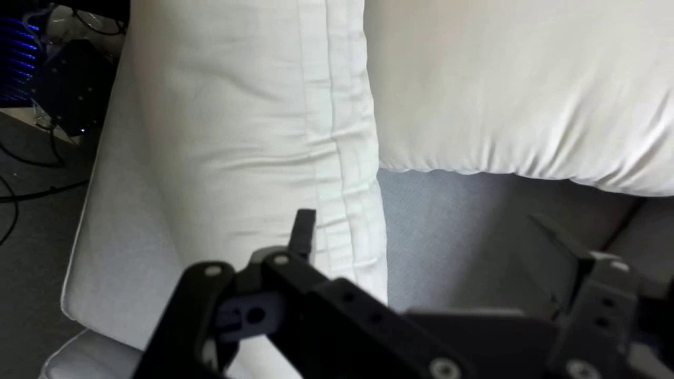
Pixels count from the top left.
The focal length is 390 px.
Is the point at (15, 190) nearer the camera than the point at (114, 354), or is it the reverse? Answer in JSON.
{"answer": "point at (114, 354)"}
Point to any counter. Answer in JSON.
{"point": null}
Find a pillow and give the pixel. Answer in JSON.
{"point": [247, 131]}
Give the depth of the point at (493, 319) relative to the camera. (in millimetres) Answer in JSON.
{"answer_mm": 95}
